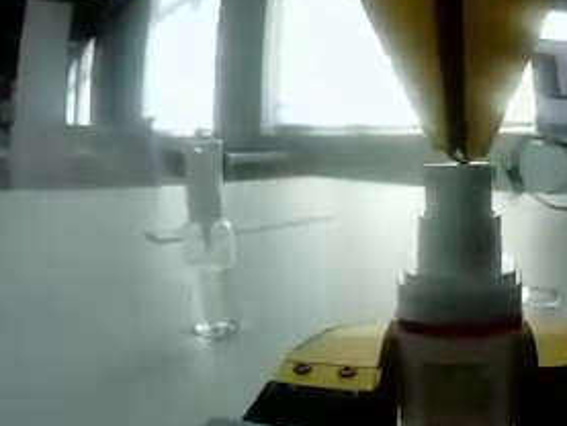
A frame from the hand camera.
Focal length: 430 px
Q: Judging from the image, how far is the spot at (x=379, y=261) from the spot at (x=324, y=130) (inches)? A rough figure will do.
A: Roughly 60 inches.
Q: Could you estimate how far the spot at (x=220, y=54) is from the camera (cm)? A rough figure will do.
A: Somewhere near 264 centimetres.
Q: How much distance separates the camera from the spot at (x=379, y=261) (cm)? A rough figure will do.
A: 43 centimetres or so.
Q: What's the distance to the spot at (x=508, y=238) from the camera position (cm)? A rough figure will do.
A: The spot at (x=508, y=238) sits about 47 centimetres away.
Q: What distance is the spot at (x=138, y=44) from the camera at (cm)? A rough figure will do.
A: About 391 centimetres.
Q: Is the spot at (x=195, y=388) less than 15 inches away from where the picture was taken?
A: Yep
